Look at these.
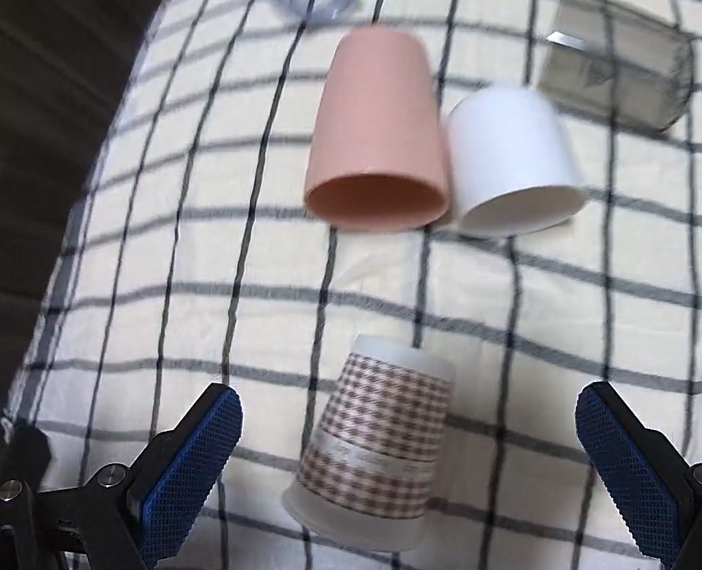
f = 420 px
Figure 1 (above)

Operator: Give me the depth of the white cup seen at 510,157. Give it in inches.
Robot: It's 6.4 in away.
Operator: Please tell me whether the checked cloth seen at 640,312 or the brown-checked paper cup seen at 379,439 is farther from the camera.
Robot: The checked cloth is the farther one.
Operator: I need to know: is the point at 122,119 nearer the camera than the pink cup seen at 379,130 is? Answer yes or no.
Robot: no
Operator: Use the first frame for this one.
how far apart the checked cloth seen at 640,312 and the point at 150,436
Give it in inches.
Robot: Best guess: 12.9 in.
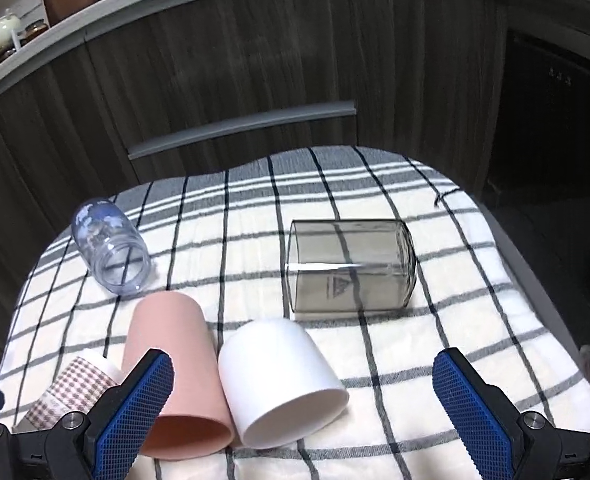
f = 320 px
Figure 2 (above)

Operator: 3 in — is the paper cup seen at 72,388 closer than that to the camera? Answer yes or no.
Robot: no
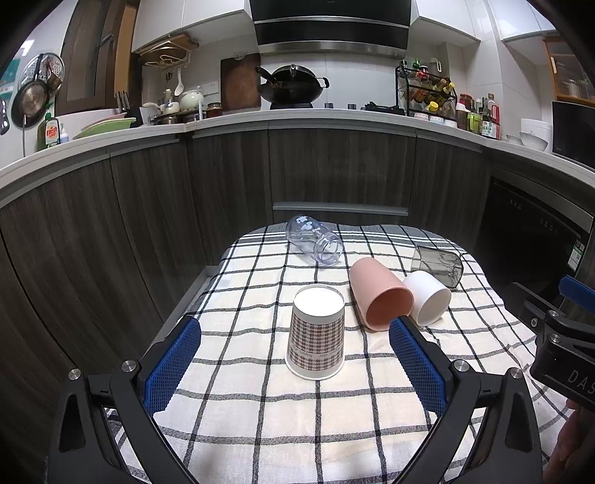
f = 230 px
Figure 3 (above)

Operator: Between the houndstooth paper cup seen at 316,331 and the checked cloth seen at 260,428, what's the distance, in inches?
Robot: Around 4.5 in.
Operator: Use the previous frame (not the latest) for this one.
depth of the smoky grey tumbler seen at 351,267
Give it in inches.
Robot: It's about 8.8 in away.
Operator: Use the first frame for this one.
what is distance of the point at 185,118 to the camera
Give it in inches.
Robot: Its depth is about 11.7 in.
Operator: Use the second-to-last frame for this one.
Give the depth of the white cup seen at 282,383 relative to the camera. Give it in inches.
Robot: Depth: 5.9 in.
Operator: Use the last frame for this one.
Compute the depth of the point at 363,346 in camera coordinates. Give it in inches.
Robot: Depth: 10.4 in.
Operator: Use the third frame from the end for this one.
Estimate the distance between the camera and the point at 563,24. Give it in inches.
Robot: I'd estimate 6.9 in.
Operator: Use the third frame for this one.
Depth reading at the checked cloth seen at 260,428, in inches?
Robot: That's 6.8 in.
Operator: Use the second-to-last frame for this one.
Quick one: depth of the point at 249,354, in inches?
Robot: It's roughly 6.6 in from the lens.
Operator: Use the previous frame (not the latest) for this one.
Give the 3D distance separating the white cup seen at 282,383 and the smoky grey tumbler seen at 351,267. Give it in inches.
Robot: My estimate is 4.0 in.
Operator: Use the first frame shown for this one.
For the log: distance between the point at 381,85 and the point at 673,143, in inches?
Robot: I'd say 7.5 in.
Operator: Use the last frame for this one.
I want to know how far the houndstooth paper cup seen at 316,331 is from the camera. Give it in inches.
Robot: 7.9 in, roughly.
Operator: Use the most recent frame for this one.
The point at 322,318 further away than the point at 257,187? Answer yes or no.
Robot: no
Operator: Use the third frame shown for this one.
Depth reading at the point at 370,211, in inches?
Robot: It's 35.3 in away.
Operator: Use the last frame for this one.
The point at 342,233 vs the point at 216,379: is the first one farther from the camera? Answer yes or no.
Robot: yes
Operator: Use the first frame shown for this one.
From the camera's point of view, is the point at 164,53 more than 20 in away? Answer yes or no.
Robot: no
